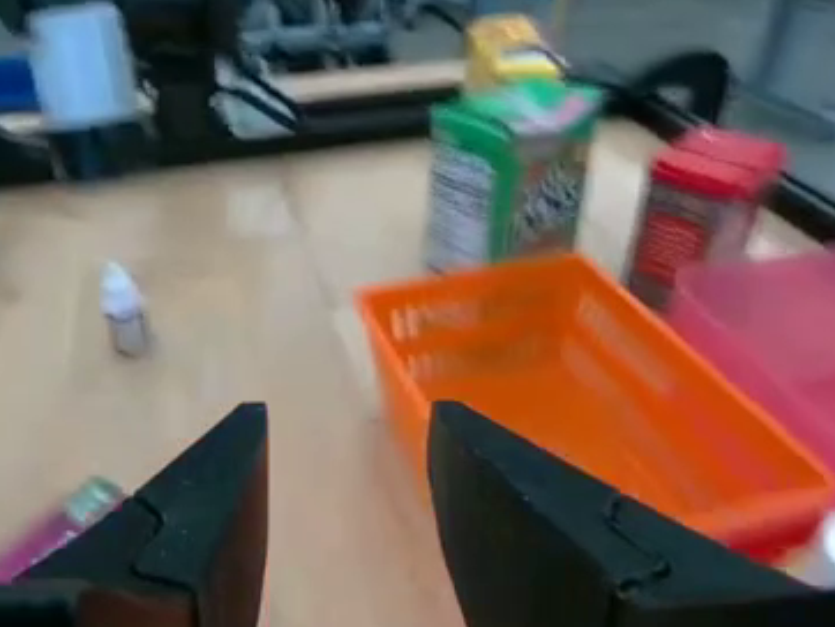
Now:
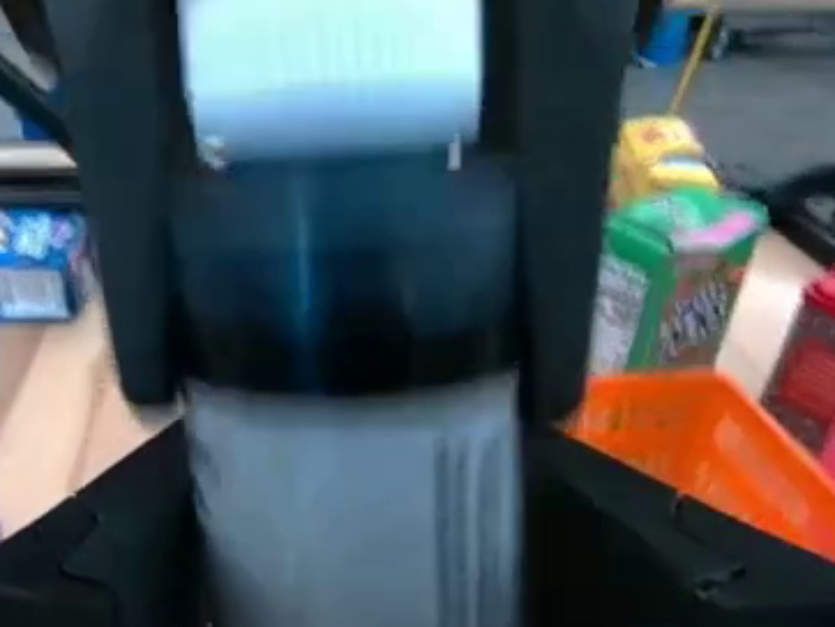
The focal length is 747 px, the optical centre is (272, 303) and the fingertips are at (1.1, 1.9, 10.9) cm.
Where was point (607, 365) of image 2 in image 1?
[474, 259]
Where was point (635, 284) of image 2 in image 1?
[483, 175]
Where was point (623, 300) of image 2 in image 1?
[475, 194]
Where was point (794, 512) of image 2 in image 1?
[660, 383]
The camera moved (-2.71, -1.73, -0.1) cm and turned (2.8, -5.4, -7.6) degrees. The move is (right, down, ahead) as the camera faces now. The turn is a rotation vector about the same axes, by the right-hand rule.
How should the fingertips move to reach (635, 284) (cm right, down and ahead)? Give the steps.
Match in image 1: (483, 175)
Lens distortion: small
Without the rotation = (483, 175) rotated by (-2.8, 5.4, 7.6) degrees = (573, 243)
Parallax in x = 573 − 635 = -62 px
Pixels from centre = 573 − 272 = 301 px
Depth = (focal length × move right − pixels from centre × move ahead) / parallax = (747 × (-2.71) − 301 × (-0.1)) / (-62) = (-2024.37 − (-30.1)) / (-62) = -1994.27 / (-62) = 32.2 cm
Right of the camera = (x − centre x) × depth / focal length = (635 − 272) × 32.2 / 747 = 15.6 cm
Down from the camera = (y − centre y) × depth / focal length = (284 − 303) × 32.2 / 747 = -0.8 cm
From the fingertips = (right, down, depth) − fingertips = (15.6, -0.8, 32.2) − (1.1, 1.9, 10.9) = (14.5, -2.7, 21.3) cm
Between the fingers? no
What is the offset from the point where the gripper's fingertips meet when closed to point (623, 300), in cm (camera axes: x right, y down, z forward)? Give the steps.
Match in image 1: (475, 194)
Lens distortion: small
Without the rotation = (475, 194) rotated by (-2.8, 5.4, 7.6) degrees = (562, 261)
Parallax in x = 562 − 623 = -61 px
Pixels from centre = 562 − 272 = 290 px
Depth = (focal length × move right − pixels from centre × move ahead) / parallax = (747 × (-2.71) − 290 × (-0.1)) / (-61) = (-2024.37 − (-29)) / (-61) = -1995.37 / (-61) = 32.7 cm
Right of the camera = (x − centre x) × depth / focal length = (623 − 272) × 32.7 / 747 = 15.4 cm
Down from the camera = (y − centre y) × depth / focal length = (300 − 303) × 32.7 / 747 = -0.1 cm
From the fingertips = (right, down, depth) − fingertips = (15.4, -0.1, 32.7) − (1.1, 1.9, 10.9) = (14.3, -2.0, 21.8) cm
Between the fingers? no
